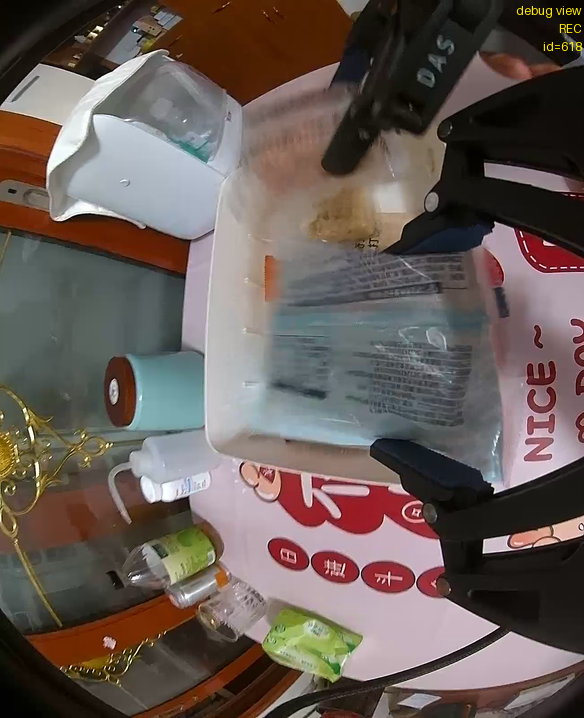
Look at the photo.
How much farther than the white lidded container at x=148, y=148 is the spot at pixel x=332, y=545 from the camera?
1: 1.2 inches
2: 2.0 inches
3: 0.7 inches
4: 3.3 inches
4
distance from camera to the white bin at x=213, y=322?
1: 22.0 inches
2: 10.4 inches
2
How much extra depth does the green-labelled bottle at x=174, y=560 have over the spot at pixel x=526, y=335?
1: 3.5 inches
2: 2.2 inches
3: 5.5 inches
1
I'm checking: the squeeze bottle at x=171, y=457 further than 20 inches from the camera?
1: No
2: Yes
1
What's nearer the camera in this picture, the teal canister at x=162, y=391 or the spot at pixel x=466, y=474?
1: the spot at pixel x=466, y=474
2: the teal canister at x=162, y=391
1
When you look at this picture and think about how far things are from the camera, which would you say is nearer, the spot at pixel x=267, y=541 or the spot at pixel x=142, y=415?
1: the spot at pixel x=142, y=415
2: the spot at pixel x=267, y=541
1
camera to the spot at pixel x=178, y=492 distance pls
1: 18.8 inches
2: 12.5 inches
2
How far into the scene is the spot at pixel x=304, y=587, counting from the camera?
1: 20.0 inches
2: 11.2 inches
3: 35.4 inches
2
